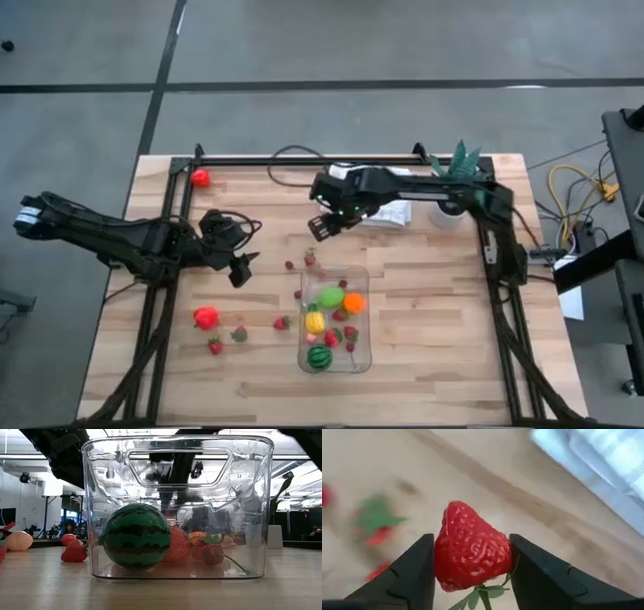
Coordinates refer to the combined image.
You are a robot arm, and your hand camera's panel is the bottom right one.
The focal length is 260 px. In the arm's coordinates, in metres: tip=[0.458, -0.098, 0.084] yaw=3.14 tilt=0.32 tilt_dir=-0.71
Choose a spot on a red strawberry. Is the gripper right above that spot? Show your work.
Red strawberry: at (472, 547)
Where the gripper would land: (477, 545)
Error right in the image ~ 0.001 m
Error up in the image ~ 0.004 m
Image right, in the arm's axes = (cos(yaw), sin(yaw)) = (cos(3.14), sin(3.14)) = (-1.000, 0.002)
Image up, in the arm's axes = (-sin(yaw), cos(yaw)) = (-0.002, -1.000)
Move = error right * image right + error up * image up = 0.001 * (-1.000, 0.002) + 0.004 * (-0.002, -1.000) = (-0.001, -0.004) m
Goal = tip + move = (0.458, -0.098) + (-0.001, -0.004) = (0.457, -0.102) m
Distance to move = sqrt((-0.001)**2 + (-0.004)**2) = 0.004 m
Lined up (within 0.02 m)? 0.004 < 0.02, so yes
